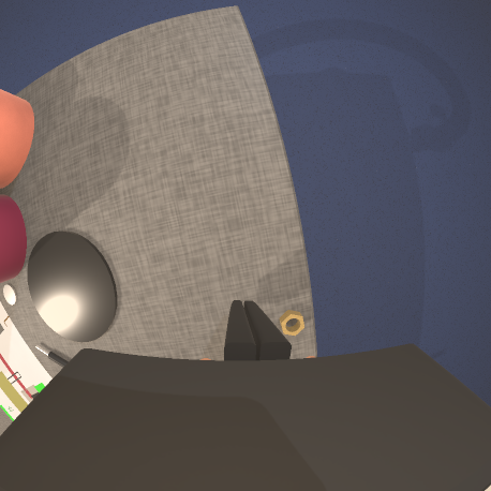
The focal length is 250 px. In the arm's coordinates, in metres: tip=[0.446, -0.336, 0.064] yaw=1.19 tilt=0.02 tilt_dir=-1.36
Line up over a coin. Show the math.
Coin: at (10, 294)
Going straight down, the gripper lands at: (241, 303)
Gap right in the image ≈ -0.225 m
Gap up in the image ≈ -0.008 m (as if seen from straight overhead; perspective puts the point's pixel above the landing spot)
Image right, in the arm's axes = (cos(yaw), sin(yaw)) = (cos(1.19), sin(1.19)) = (0.372, 0.928)
Image up, in the arm's axes = (-sin(yaw), cos(yaw)) = (-0.928, 0.372)
Move = gap right × image right + gap up × image up = -0.225 × (0.372, 0.928) + (-0.008) × (-0.928, 0.372) = (-0.076, -0.212) m
Target = tip + move = (0.446, -0.336) + (-0.076, -0.212) = (0.370, -0.548) m
Distance to move = √((-0.076)² + (-0.212)²) = 0.225 m
Lined up before the move (within 0.02 m)? 0.225 ≥ 0.02, so no
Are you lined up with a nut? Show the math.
Nut: at (295, 327)
Going straight down, the gripper lands at: (241, 303)
Gap right in the image ≈ 0.041 m
Gap up in the image ≈ -0.018 m
Image right, in the arm's axes = (cos(yaw), sin(yaw)) = (cos(1.19), sin(1.19)) = (0.372, 0.928)
Image up, in the arm's axes = (-sin(yaw), cos(yaw)) = (-0.928, 0.372)
Move = gap right × image right + gap up × image up = 0.041 × (0.372, 0.928) + (-0.018) × (-0.928, 0.372) = (0.032, 0.031) m
Target = tip + move = (0.446, -0.336) + (0.032, 0.031) = (0.478, -0.305) m
Distance to move = √(0.032² + 0.031²) = 0.045 m
Lined up (within 0.02 m)? 0.045 ≥ 0.02, so no
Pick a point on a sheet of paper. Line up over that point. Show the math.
Sheet of paper: at (3, 358)
Going straight down, the gripper lands at: (241, 303)
Gap right in the image ≈ -0.284 m
Gap up in the image ≈ -0.099 m
Image right, in the arm's axes = (cos(yaw), sin(yaw)) = (cos(1.19), sin(1.19)) = (0.372, 0.928)
Image up, in the arm's axes = (-sin(yaw), cos(yaw)) = (-0.928, 0.372)
Move = gap right × image right + gap up × image up = -0.284 × (0.372, 0.928) + (-0.099) × (-0.928, 0.372) = (-0.014, -0.300) m
Target = tip + move = (0.446, -0.336) + (-0.014, -0.300) = (0.432, -0.636) m
Distance to move = √((-0.014)² + (-0.300)²) = 0.300 m
Lined up before the move (within 0.02 m)? 0.300 ≥ 0.02, so no
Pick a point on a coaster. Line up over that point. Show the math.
Coaster: at (72, 286)
Going straight down, the gripper lands at: (241, 303)
Gap right in the image ≈ -0.134 m
Gap up in the image ≈ 0.008 m
Image right, in the arm's axes = (cos(yaw), sin(yaw)) = (cos(1.19), sin(1.19)) = (0.372, 0.928)
Image up, in the arm's axes = (-sin(yaw), cos(yaw)) = (-0.928, 0.372)
Move = gap right × image right + gap up × image up = -0.134 × (0.372, 0.928) + 0.008 × (-0.928, 0.372) = (-0.057, -0.121) m
Target = tip + move = (0.446, -0.336) + (-0.057, -0.121) = (0.389, -0.457) m
Distance to move = √((-0.057)² + (-0.121)²) = 0.134 m
Lined up before the move (within 0.02 m)? 0.134 ≥ 0.02, so no
